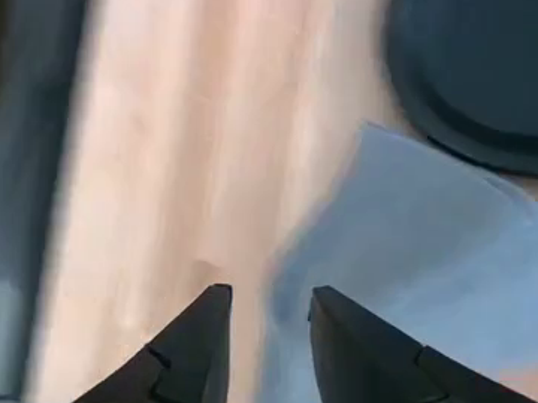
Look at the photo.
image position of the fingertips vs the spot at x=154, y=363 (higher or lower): higher
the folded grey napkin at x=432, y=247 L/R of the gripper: right
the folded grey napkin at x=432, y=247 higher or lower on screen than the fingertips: higher
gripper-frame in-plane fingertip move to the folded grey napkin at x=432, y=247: 0.081m right, 0.031m down
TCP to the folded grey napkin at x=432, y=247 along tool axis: 0.113m
